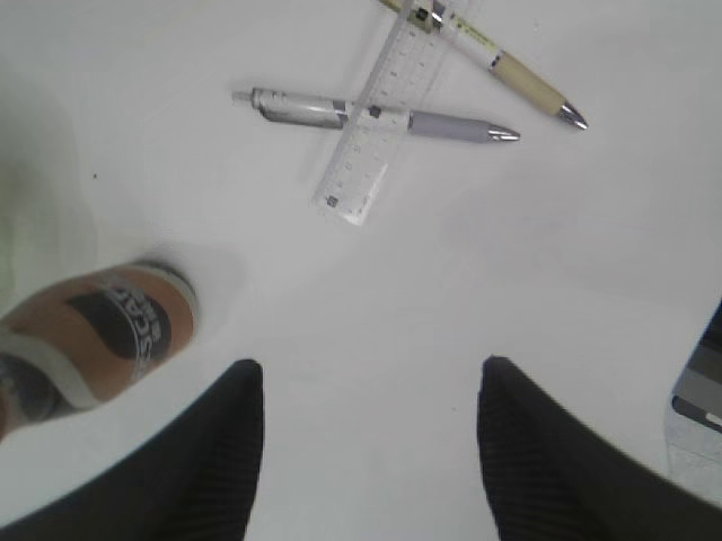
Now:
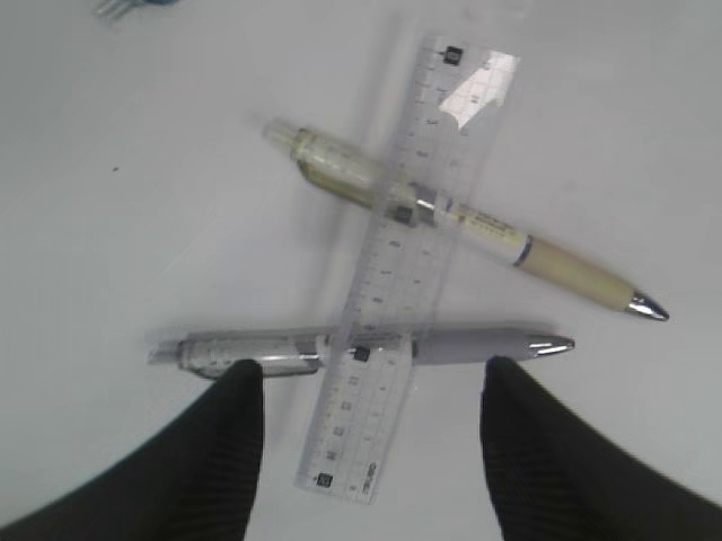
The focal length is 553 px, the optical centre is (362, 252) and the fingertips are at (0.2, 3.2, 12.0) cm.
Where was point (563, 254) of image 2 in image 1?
[522, 67]
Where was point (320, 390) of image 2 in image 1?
[342, 135]
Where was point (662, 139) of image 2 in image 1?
out of view
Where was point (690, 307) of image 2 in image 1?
[603, 121]
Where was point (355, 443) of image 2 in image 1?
[358, 178]
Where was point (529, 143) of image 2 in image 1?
out of view
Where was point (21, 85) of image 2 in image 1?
out of view
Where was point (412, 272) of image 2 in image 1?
[419, 58]
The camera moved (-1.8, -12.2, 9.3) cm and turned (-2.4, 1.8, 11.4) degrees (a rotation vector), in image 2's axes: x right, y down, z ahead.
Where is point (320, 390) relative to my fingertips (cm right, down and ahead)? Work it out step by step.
In image 1: (342, 135)
Lens distortion: small
Corrected for the turn = (342, 135) rotated by (2.4, -1.8, -11.4) degrees = (299, 119)
Parallax in y = 119 - 390 = -271 px
Pixels from centre = 119 - 252 = -133 px
Depth = (focal length * move down - pixels from centre * move ahead) / parallax = (553 * (-12.2) - (-133) * 9.3) / (-271) = (-6746.6 - (-1236.9)) / (-271) = -5509.7 / (-271) = 20.3 cm
Right of the camera = (x - centre x) * depth / focal length = (320 - 362) * 20.3 / 553 = -1.5 cm
Down from the camera = (y - centre y) * depth / focal length = (390 - 252) * 20.3 / 553 = 5.1 cm
From the fingertips = (right, down, depth) - fingertips = (-1.5, 5.1, 20.3) - (0.2, 3.2, 12.0) = (-1.7, 1.9, 8.3) cm
Would the fingertips close on that exact spot? no
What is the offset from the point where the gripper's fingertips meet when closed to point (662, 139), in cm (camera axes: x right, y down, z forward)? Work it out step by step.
In image 1: out of view, so can't triangulate
Estimated depth: about 17.9 cm
Right of the camera = (x - centre x) * depth / focal length = (662 - 362) * 17.9 / 553 = 9.7 cm
Down from the camera = (y - centre y) * depth / focal length = (139 - 252) * 17.9 / 553 = -3.7 cm
From the fingertips = (right, down, depth) - fingertips = (9.7, -3.7, 17.9) - (0.2, 3.2, 12.0) = (9.5, -6.9, 5.9) cm
Would the fingertips close on that exact spot? no
